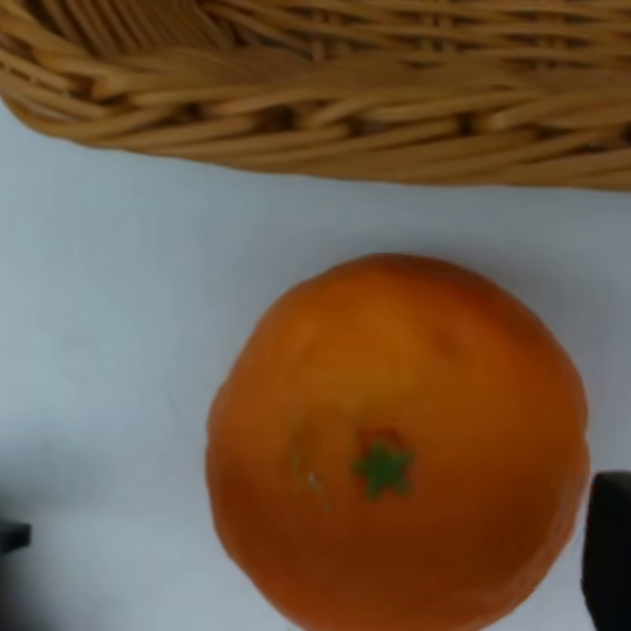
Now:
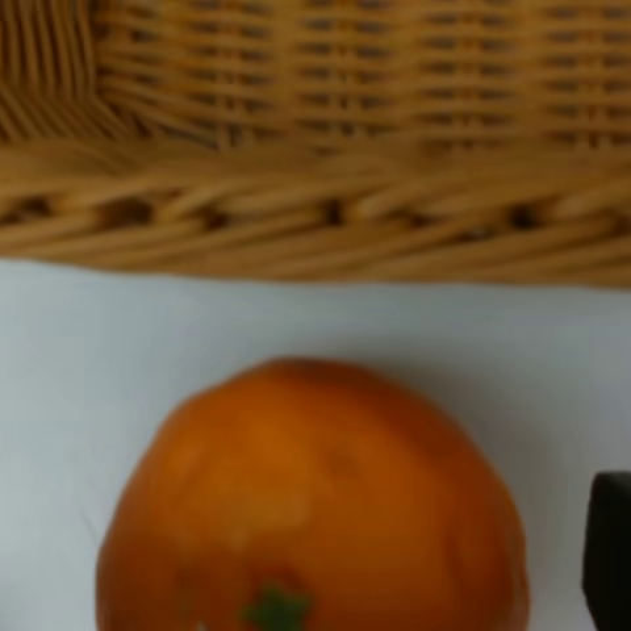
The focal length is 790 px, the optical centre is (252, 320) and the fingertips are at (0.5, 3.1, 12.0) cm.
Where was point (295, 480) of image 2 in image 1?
[404, 356]
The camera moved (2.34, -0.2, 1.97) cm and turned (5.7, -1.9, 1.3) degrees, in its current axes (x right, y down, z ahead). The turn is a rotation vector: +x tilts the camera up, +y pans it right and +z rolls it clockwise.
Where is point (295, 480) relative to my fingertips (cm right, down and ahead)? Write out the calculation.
Match in image 1: (404, 356)
Lens distortion: small
Corrected for the turn = (404, 356) rotated by (-5.7, 1.9, -1.3) degrees = (435, 432)
Shift in x = 435 - 295 = 140 px
Pixels from centre = 435 - 252 = 183 px
Depth = (focal length * move right - pixels from centre * move ahead) / shift = (790 * 2.34 - 183 * 1.97) / 140 = (1848.6 - 360.51) / 140 = 1488.09 / 140 = 10.6 cm
Right of the camera = (x - centre x) * depth / focal length = (295 - 252) * 10.6 / 790 = 0.6 cm
Down from the camera = (y - centre y) * depth / focal length = (480 - 320) * 10.6 / 790 = 2.1 cm
From the fingertips = (right, down, depth) - fingertips = (0.6, 2.1, 10.6) - (0.5, 3.1, 12.0) = (0.1, -1.0, -1.4) cm
Between the fingers? maybe
